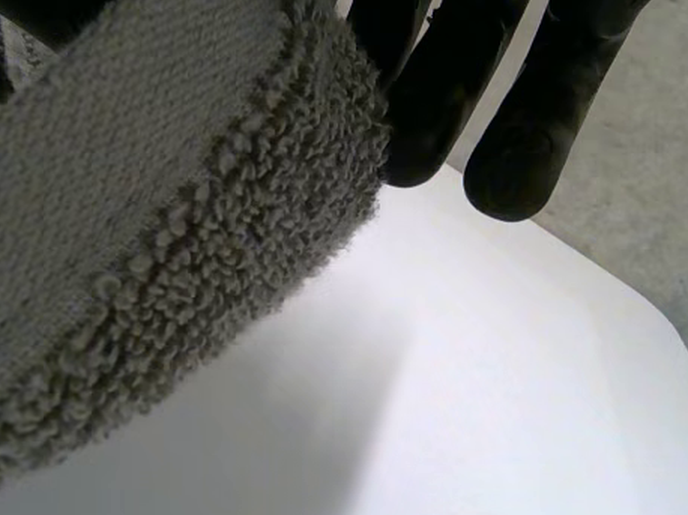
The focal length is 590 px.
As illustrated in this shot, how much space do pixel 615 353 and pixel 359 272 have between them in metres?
0.237

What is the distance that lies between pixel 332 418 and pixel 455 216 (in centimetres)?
30.8

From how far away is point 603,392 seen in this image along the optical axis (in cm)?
35.1

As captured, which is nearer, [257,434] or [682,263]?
[257,434]

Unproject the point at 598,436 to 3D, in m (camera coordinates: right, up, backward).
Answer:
(0.127, -0.089, -0.303)

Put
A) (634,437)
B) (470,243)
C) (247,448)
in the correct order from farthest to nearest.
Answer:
(470,243) → (634,437) → (247,448)

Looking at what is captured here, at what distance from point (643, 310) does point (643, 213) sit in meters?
0.100

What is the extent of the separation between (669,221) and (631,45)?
0.597 ft

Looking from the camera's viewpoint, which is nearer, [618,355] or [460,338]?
[460,338]

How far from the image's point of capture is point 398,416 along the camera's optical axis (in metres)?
0.216

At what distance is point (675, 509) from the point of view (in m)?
0.291

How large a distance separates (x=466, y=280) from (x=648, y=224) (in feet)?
1.158

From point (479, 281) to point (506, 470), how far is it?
16.2 centimetres

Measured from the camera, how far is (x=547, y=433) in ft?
0.890

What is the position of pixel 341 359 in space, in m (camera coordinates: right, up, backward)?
(-0.001, -0.037, -0.220)

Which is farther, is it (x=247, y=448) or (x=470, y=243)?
(x=470, y=243)

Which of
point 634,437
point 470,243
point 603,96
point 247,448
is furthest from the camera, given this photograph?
point 603,96

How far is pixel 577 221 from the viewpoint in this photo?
633 millimetres

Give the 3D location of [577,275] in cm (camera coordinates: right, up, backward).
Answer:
(21.3, -1.6, -54.6)

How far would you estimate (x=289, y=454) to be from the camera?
175mm

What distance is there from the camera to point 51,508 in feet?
0.413

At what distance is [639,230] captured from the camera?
0.620 meters

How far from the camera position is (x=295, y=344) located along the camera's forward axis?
0.694 feet
